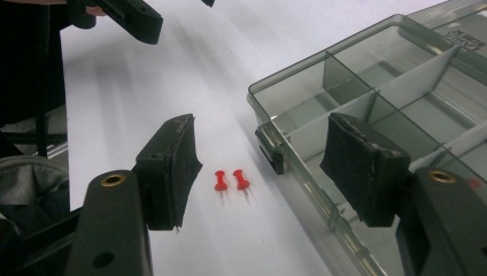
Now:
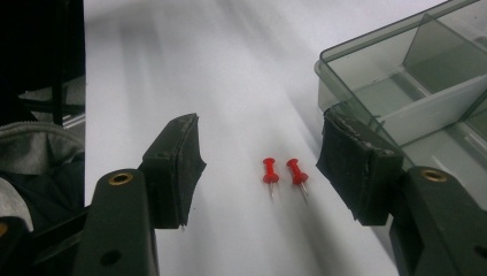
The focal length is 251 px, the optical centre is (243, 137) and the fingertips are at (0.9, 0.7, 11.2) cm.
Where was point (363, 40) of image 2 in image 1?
[284, 73]
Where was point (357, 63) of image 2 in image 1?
[288, 88]
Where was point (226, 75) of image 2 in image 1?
[186, 104]
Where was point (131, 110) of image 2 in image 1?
[108, 139]
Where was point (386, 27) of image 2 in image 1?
[300, 62]
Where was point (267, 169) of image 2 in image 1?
[218, 180]
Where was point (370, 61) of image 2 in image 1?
[300, 85]
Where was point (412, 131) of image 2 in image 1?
[315, 144]
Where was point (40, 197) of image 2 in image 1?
[30, 223]
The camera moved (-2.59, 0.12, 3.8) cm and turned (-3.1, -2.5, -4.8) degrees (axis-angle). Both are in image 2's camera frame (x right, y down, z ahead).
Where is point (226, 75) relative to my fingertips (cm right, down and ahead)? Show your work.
Same point in image 1: (186, 104)
Lens distortion: small
With the camera's turn undone = (186, 104) rotated by (3.1, 2.5, 4.8) degrees = (200, 86)
Shift in x = 200 - 226 = -26 px
Pixels from centre = 200 - 243 = -43 px
Depth = (focal length * move right - pixels from centre * move ahead) / shift = (251 * (-2.59) - (-43) * 3.8) / (-26) = (-650.09 - (-163.4)) / (-26) = -486.69 / (-26) = 18.7 cm
Right of the camera = (x - centre x) * depth / focal length = (226 - 243) * 18.7 / 251 = -1.3 cm
Down from the camera = (y - centre y) * depth / focal length = (75 - 137) * 18.7 / 251 = -4.6 cm
From the fingertips = (right, down, depth) - fingertips = (-1.3, -4.6, 18.7) - (0.9, 0.7, 11.2) = (-2.2, -5.3, 7.5) cm
Would the fingertips close on that exact spot? no
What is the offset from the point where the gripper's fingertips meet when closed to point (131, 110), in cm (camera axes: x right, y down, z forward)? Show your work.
Same point in image 1: (108, 139)
Lens distortion: small
With the camera's turn undone = (108, 139) rotated by (3.1, 2.5, 4.8) degrees = (122, 115)
Shift in x = 122 - 131 = -9 px, too small to triangulate
Depth ~ 19.6 cm
Right of the camera = (x - centre x) * depth / focal length = (131 - 243) * 19.6 / 251 = -8.7 cm
Down from the camera = (y - centre y) * depth / focal length = (110 - 137) * 19.6 / 251 = -2.1 cm
From the fingertips = (right, down, depth) - fingertips = (-8.7, -2.1, 19.6) - (0.9, 0.7, 11.2) = (-9.6, -2.8, 8.4) cm
Would the fingertips close on that exact spot? no
